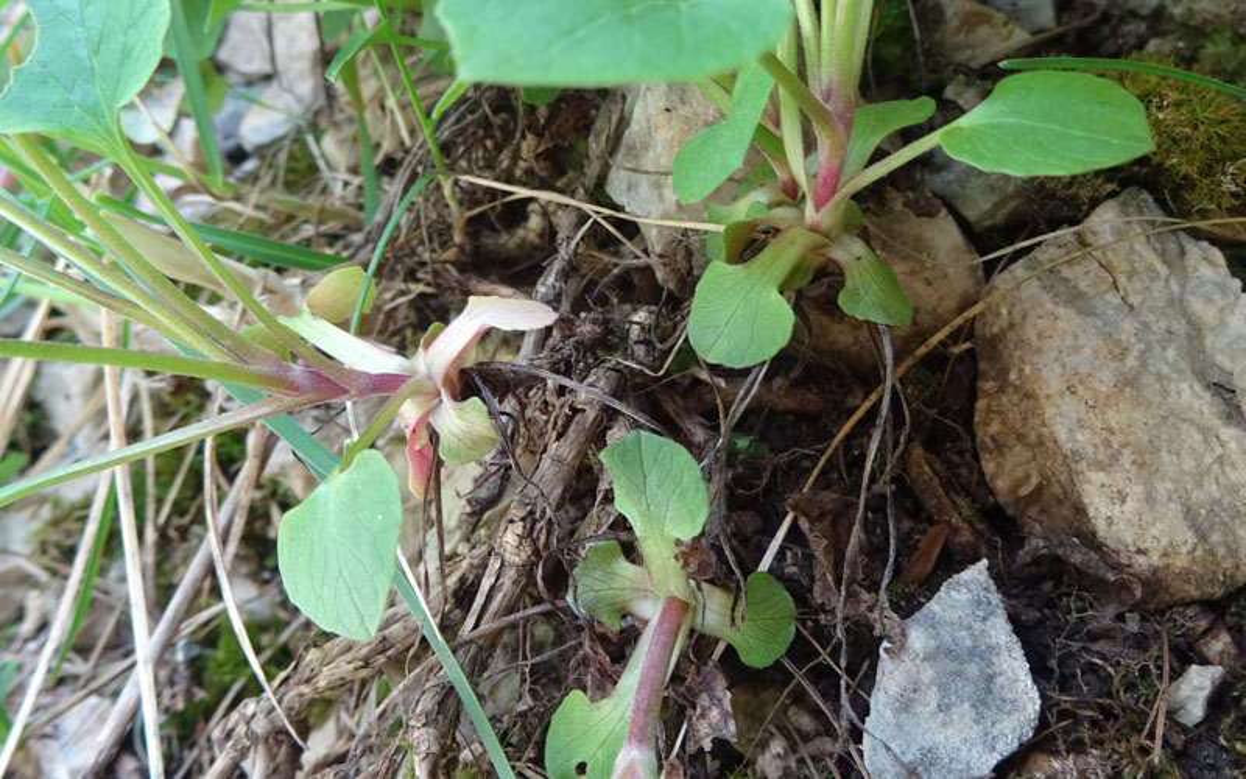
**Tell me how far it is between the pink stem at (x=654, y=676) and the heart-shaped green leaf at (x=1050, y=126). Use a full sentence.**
The pink stem at (x=654, y=676) and the heart-shaped green leaf at (x=1050, y=126) are 0.118 metres apart.

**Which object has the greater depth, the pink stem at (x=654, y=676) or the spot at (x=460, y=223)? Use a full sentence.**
Out of the pink stem at (x=654, y=676) and the spot at (x=460, y=223), the one further from the camera is the spot at (x=460, y=223).

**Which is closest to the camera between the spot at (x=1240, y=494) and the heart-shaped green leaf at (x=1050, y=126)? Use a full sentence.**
Of the heart-shaped green leaf at (x=1050, y=126) and the spot at (x=1240, y=494), the one nearer the lens is the heart-shaped green leaf at (x=1050, y=126).

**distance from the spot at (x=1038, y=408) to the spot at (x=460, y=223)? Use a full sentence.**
In the real scene, the spot at (x=1038, y=408) and the spot at (x=460, y=223) are separated by 0.146 metres, point to point.

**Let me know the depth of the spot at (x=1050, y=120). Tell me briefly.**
The depth of the spot at (x=1050, y=120) is 0.174 metres.

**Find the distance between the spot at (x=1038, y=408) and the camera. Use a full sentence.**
In camera coordinates, the spot at (x=1038, y=408) has a depth of 0.221 metres.

